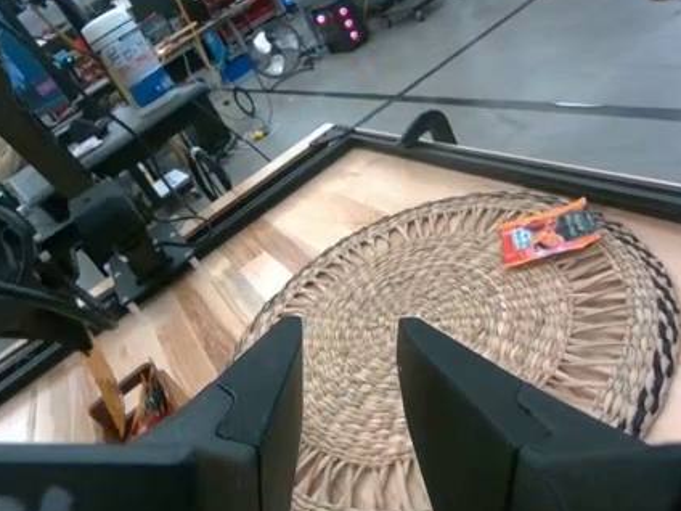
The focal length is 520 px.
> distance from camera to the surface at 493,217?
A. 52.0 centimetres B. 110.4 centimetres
A.
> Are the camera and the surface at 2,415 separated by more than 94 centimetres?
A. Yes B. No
B.
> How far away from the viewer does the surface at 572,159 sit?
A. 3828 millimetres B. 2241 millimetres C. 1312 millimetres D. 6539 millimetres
B.
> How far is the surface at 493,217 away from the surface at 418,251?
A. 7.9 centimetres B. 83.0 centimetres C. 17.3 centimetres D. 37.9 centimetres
A.
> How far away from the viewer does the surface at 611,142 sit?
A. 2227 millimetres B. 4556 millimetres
A.
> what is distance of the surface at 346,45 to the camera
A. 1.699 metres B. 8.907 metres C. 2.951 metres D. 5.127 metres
D.
